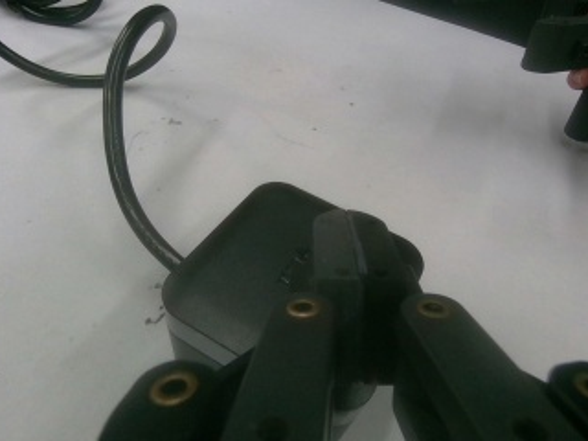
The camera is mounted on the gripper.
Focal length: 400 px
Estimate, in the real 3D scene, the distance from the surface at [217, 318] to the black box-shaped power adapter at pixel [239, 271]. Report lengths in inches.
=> 0.6 inches
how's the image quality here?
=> a bit soft and grainy
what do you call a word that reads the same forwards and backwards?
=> a palindrome
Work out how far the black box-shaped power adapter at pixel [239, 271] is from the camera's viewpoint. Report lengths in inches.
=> 4.2 inches
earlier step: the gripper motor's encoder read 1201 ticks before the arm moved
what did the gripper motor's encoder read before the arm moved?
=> it read 1201 ticks.
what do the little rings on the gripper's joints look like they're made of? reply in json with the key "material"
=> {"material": "brass-coloured metal"}
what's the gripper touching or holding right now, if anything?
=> its closed fingers are at a black boxy object with rounded corners, but it's hard to tell if they're gripping it.
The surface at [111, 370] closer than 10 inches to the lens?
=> yes
